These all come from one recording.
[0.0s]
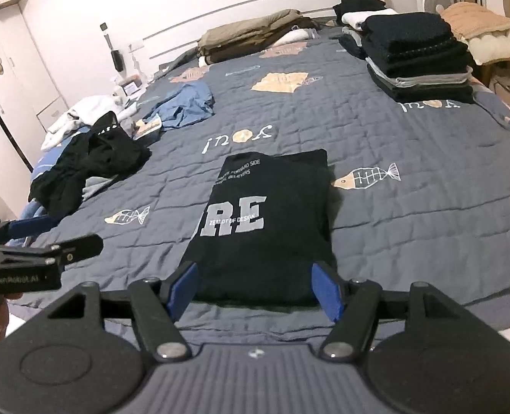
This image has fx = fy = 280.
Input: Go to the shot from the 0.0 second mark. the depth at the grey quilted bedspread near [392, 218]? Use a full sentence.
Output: In camera coordinates, the grey quilted bedspread near [392, 218] has a depth of 42.7 cm.
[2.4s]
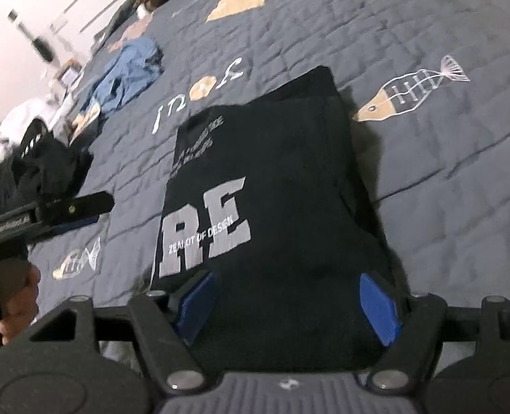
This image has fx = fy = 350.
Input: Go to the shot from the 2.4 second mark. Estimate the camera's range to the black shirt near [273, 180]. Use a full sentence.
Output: From the lens, the black shirt near [273, 180] is about 30.8 cm away.
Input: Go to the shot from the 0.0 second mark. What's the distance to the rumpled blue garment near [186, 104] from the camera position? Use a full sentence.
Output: The z-distance from the camera to the rumpled blue garment near [186, 104] is 100.6 cm.
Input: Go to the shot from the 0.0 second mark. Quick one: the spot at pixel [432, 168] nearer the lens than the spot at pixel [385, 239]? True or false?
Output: false
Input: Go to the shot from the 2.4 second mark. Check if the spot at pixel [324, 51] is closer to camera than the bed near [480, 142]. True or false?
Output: false
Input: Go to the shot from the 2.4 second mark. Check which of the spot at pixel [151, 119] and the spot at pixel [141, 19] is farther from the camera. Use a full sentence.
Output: Checking the spot at pixel [151, 119] against the spot at pixel [141, 19], the farther from the camera turns out to be the spot at pixel [141, 19].
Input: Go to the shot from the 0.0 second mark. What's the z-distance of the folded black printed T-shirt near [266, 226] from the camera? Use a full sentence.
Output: The range from the camera to the folded black printed T-shirt near [266, 226] is 44.6 cm.
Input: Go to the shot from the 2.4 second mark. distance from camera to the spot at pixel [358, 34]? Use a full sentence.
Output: The camera depth at the spot at pixel [358, 34] is 44.1 cm.
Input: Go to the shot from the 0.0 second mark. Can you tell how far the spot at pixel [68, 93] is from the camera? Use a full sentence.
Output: Seen from the camera, the spot at pixel [68, 93] lies at a depth of 214.1 cm.
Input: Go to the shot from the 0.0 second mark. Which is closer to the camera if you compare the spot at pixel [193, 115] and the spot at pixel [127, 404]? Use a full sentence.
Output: Of the two, the spot at pixel [193, 115] and the spot at pixel [127, 404], the one nearest the camera is the spot at pixel [127, 404].
